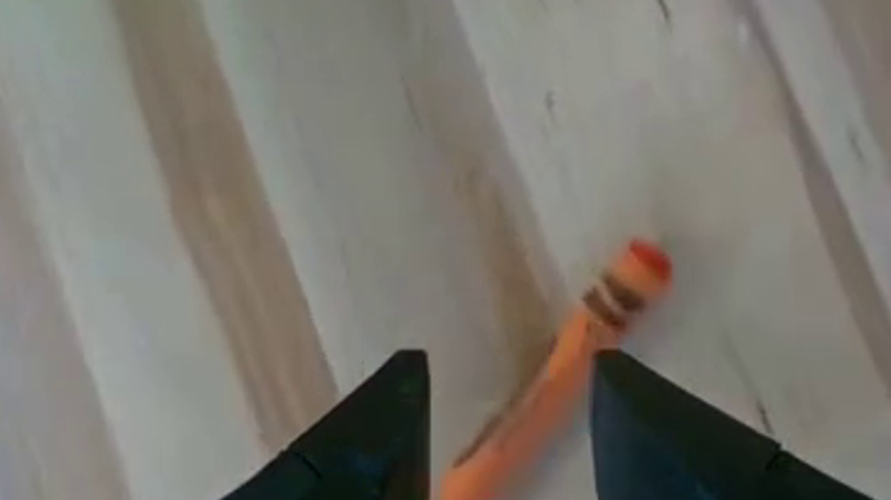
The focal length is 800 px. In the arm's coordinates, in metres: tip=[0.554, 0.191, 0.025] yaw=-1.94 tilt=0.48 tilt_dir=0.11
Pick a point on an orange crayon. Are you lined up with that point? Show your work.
Orange crayon: pixel (601, 306)
Going straight down, the gripper lands at: (541, 377)
Gap right in the picture ≈ 0.011 m
Gap up in the picture ≈ 0.012 m
Picture right, in the arm's axes = (cos(yaw), sin(yaw)) = (cos(-1.94), sin(-1.94)) = (-0.361, -0.933)
Picture up, in the arm's axes = (-sin(yaw), cos(yaw)) = (0.933, -0.361)
Move = gap right × picture right + gap up × picture up = 0.011 × (-0.361, -0.933) + 0.012 × (0.933, -0.361) = (0.007, -0.015) m
Target = tip + move = (0.554, 0.191) + (0.007, -0.015) = (0.561, 0.176) m
Length of the move = √(0.007² + (-0.015)²) = 0.017 m
Lined up (within 0.02 m)? 0.017 < 0.02, so yes
